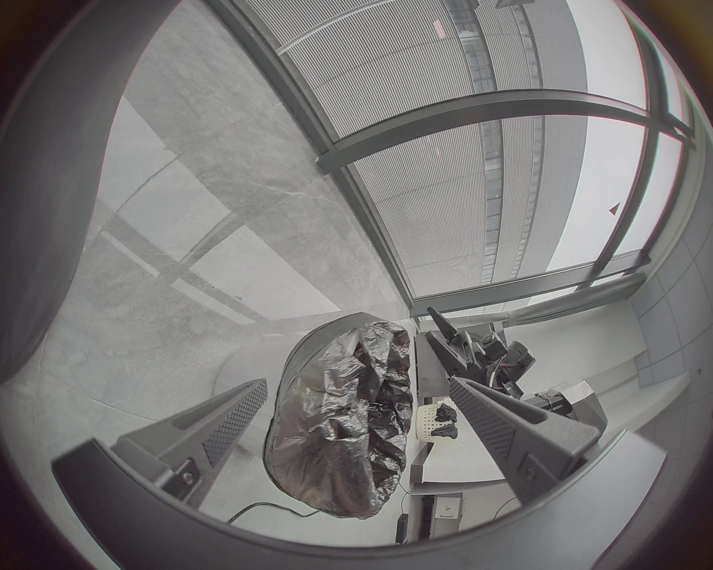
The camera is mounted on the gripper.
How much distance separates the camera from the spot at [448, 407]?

~47.6 inches

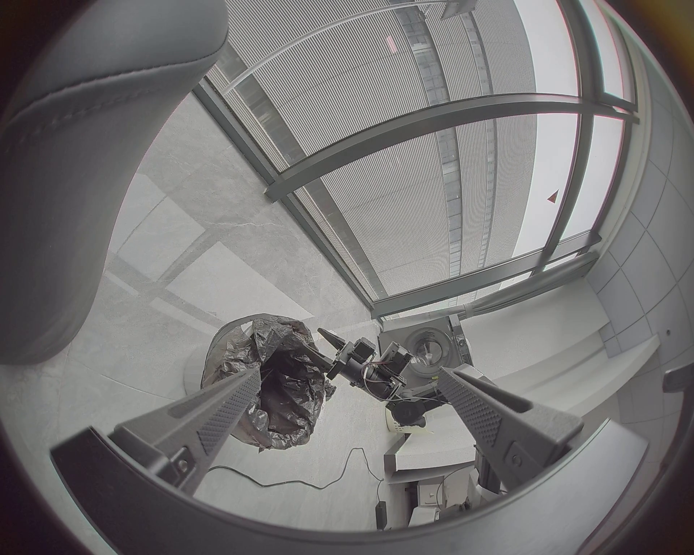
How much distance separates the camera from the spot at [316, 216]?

~40.4 inches

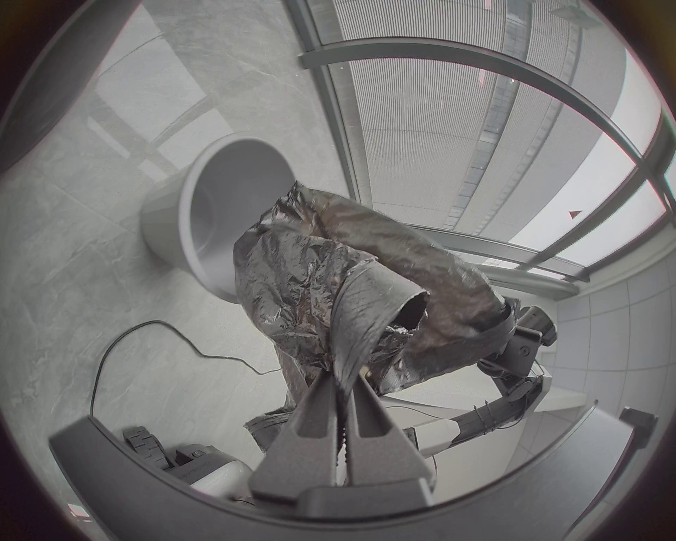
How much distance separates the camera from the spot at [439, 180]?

~40.5 inches

